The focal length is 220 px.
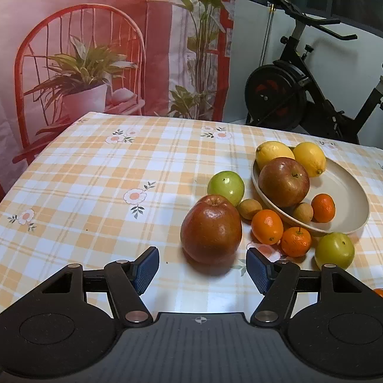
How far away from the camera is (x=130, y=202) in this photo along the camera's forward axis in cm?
27.7

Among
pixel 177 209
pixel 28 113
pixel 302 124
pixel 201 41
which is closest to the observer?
pixel 177 209

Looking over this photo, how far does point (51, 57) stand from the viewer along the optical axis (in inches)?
14.84

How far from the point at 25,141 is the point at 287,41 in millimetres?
1362

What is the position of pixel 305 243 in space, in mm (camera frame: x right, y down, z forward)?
(121, 55, 207)

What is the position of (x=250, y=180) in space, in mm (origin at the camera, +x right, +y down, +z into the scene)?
(88, -17, 322)

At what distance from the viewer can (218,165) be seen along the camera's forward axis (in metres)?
0.345

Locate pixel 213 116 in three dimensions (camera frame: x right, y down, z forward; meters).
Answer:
(0.109, -0.369, 1.042)

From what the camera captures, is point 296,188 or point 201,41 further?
point 201,41

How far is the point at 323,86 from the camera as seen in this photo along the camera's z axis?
1162mm

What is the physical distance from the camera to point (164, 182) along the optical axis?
310 millimetres

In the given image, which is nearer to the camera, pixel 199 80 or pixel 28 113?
pixel 28 113

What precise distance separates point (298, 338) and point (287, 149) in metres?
0.287

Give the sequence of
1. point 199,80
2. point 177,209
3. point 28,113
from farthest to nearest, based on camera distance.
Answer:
point 199,80 → point 28,113 → point 177,209

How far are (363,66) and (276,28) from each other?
2.316ft

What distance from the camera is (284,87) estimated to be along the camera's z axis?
1.143 meters

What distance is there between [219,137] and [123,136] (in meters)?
0.189

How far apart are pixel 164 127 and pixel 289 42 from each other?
1.111m

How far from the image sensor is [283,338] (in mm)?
48

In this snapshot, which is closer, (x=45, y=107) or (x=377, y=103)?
(x=45, y=107)

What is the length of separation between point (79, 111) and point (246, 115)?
145.3 centimetres

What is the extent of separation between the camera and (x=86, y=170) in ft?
1.072

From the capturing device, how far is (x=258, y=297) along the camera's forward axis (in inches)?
7.36
